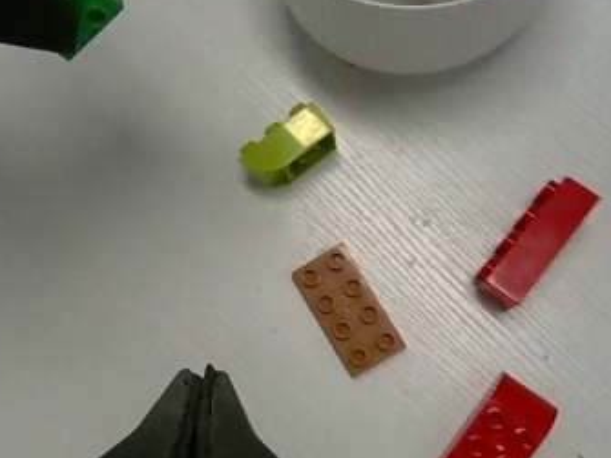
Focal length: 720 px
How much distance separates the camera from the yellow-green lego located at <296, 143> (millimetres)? 361
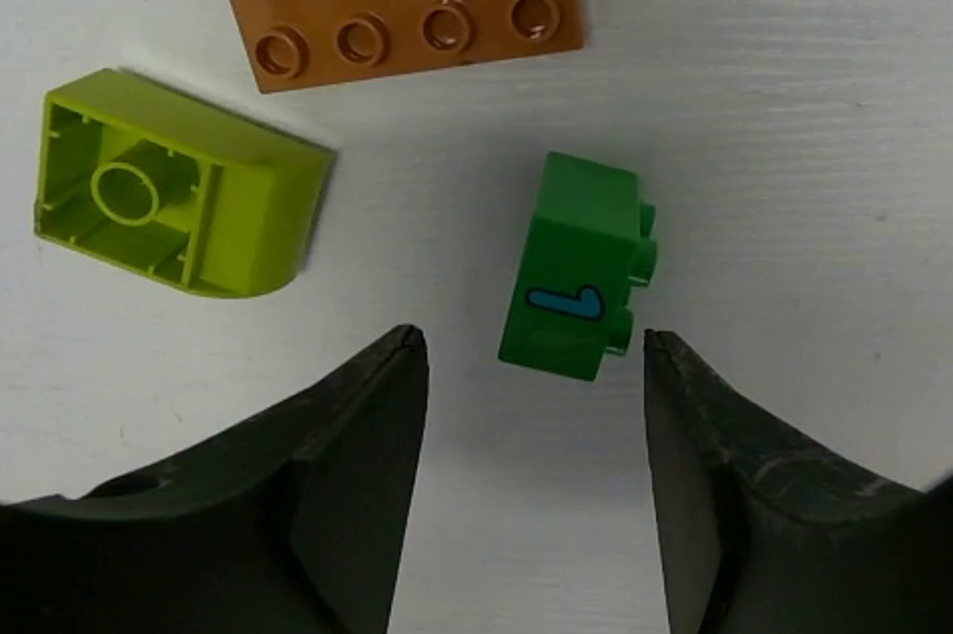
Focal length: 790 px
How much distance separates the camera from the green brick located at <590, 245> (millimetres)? 137
